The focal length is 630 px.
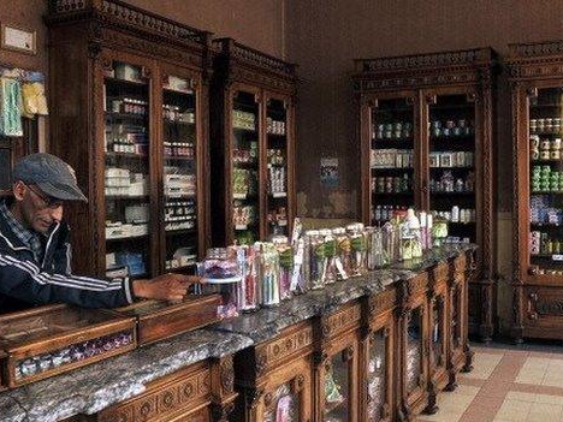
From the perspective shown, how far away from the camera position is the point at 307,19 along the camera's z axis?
767 centimetres

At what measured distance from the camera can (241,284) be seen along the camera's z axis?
2.46 m

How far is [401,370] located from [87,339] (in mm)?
2361

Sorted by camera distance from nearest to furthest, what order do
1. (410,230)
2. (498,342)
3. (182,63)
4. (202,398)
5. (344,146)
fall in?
(202,398) < (410,230) < (182,63) < (498,342) < (344,146)

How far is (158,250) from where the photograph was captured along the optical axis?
516cm

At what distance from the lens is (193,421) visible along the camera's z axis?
6.66 feet

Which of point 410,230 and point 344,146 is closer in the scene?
point 410,230

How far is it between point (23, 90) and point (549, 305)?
502 centimetres

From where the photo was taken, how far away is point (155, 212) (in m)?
5.13

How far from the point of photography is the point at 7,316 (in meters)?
2.02

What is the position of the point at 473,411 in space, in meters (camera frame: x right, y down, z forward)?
(1.33, 1.39, 4.31)

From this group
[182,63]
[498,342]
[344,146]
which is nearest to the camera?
[182,63]

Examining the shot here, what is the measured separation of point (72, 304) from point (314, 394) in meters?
1.15

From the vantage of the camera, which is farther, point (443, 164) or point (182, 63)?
point (443, 164)

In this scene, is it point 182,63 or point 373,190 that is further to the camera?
point 373,190

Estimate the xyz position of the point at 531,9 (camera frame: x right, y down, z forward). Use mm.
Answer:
(2604, -2110, 6477)

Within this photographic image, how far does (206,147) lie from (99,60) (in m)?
1.41

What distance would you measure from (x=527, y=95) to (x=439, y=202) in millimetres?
1433

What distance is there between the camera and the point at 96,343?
182 centimetres

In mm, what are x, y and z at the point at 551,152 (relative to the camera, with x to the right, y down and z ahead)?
(2686, -587, 6165)

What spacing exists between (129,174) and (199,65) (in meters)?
1.22

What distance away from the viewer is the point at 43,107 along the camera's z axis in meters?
4.49

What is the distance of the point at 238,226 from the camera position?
623 cm
